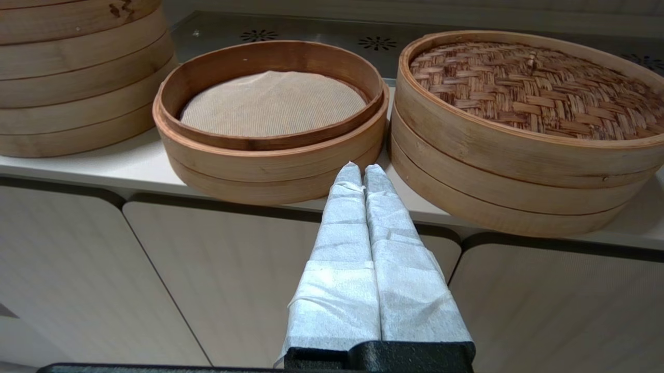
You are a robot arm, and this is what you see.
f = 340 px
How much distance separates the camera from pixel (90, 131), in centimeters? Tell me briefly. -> In this image, the depth of pixel (90, 131) is roughly 41.3 cm.
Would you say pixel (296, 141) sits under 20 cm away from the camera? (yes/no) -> No.
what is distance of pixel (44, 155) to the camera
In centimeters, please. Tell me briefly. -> Pixel (44, 155) sits 42.0 cm from the camera.
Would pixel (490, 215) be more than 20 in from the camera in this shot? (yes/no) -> No.
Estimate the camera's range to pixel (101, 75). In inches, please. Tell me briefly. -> In this image, the depth of pixel (101, 75) is roughly 15.2 in.
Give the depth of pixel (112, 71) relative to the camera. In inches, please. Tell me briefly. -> Pixel (112, 71) appears at a camera distance of 15.4 in.
